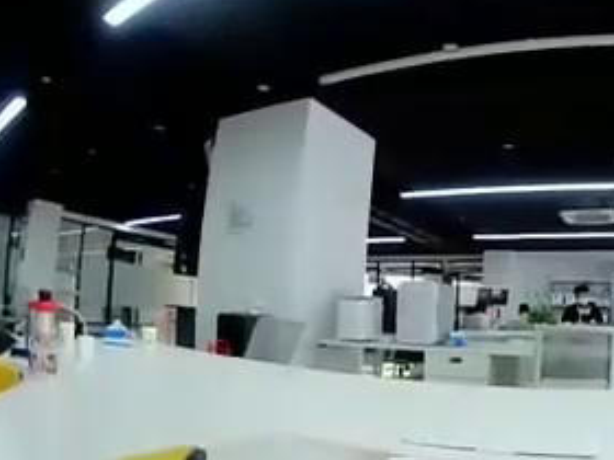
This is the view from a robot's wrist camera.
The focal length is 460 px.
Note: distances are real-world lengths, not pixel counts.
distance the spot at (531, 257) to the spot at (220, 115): 3.74m.
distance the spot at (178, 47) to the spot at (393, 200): 3.20m.
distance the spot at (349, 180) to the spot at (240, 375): 2.73m.
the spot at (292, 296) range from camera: 3.18m.
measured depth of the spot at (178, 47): 3.14m.
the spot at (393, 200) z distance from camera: 5.41m.
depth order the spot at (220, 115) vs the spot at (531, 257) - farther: The spot at (531, 257).
